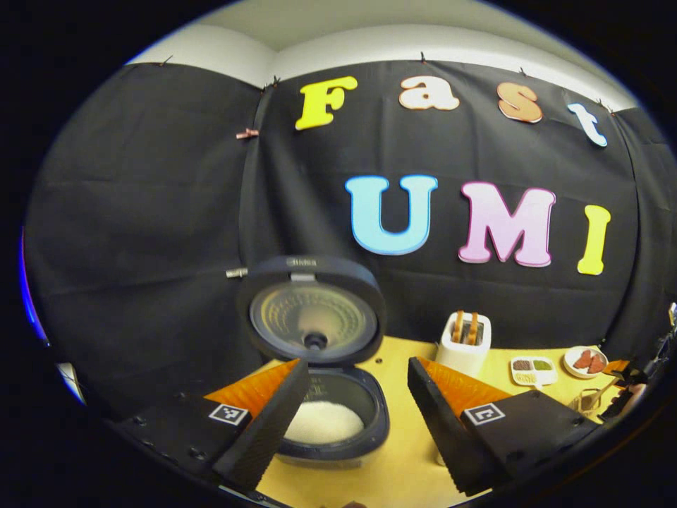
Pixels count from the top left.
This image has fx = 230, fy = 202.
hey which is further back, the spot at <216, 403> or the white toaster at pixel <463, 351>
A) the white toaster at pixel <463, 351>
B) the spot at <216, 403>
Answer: A
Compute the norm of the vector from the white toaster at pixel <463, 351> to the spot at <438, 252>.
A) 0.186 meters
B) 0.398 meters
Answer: B
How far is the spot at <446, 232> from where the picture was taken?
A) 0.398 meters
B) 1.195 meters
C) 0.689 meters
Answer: C
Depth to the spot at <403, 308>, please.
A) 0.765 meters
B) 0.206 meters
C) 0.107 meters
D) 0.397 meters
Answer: A
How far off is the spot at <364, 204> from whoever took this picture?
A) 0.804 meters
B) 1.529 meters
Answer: A
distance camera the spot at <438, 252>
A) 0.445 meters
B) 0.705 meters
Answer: B
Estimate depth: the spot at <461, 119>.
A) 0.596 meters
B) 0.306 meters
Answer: A
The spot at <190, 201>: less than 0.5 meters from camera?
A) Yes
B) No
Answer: B
